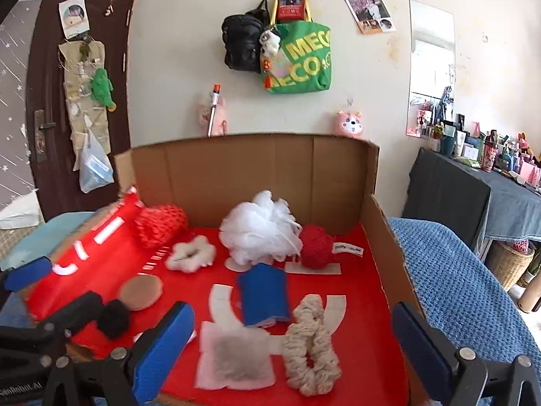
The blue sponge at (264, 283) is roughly 44 millimeters across.
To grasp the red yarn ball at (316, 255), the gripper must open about 33 millimeters.
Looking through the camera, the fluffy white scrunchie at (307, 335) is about 161 millimeters away.
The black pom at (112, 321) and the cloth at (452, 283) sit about 371 millimeters from each other.
